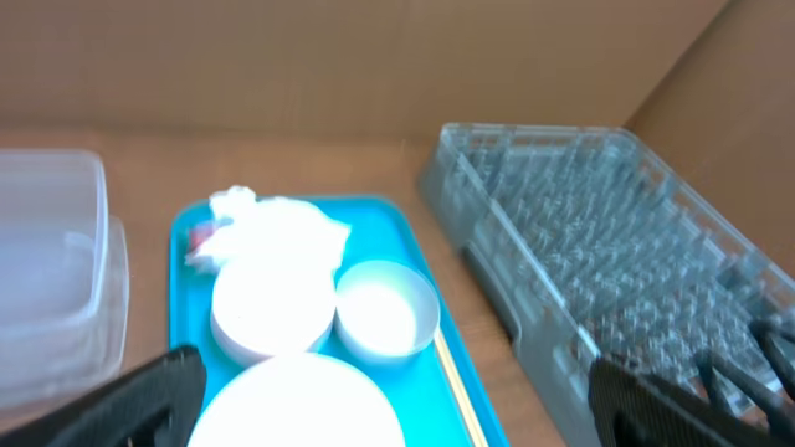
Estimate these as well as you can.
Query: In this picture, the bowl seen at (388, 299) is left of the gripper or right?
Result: left
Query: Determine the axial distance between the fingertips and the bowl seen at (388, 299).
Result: 333 millimeters
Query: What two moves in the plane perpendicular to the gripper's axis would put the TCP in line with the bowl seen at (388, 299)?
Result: left 15 millimeters, down 227 millimeters
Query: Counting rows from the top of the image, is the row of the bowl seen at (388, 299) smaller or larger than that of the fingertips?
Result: smaller
